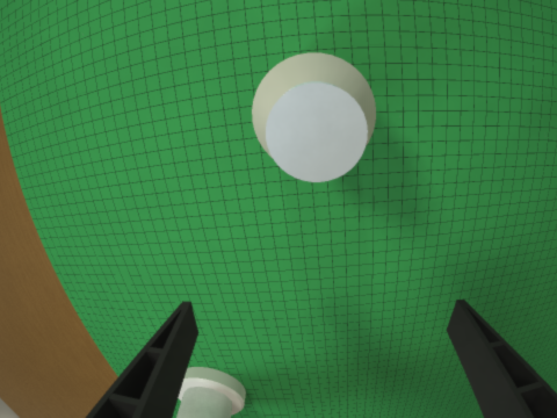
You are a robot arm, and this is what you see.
<question>Depth estimate for the spot at pixel (x=449, y=355), please. Answer in centimeters. Digits only.</question>
<answer>31.0</answer>
<question>Quick one: the bottle at (x=313, y=116) nearer the lens than the spot at pixel (x=244, y=145)?</question>
<answer>Yes</answer>
<question>How far is the spot at pixel (x=448, y=100) from where the picture was taken? Answer in centimeters. Digits only.</question>
<answer>19.9</answer>
<question>So how far away from us is the spot at pixel (x=99, y=132) in this picture? Answer in centimeters. Digits only.</question>
<answer>23.2</answer>
<question>How far is the spot at pixel (x=38, y=257) from me, looking through this camera? Answer in centimeters. Digits only.</question>
<answer>140.5</answer>
<question>Estimate the true distance between the spot at pixel (x=38, y=257) and the bottle at (x=313, y=116). Answer in centimeters. Digits only.</question>
<answer>189.0</answer>
<question>How far off is the spot at pixel (x=448, y=100) from the spot at pixel (x=244, y=145)? Answer in centimeters. Digits only.</question>
<answer>15.3</answer>
